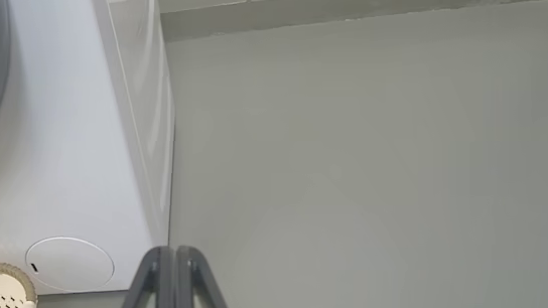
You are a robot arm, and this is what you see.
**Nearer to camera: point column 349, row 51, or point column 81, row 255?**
point column 81, row 255

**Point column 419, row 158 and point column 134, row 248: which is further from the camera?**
point column 419, row 158

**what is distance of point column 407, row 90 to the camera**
89.4 cm

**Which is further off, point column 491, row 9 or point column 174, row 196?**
point column 491, row 9

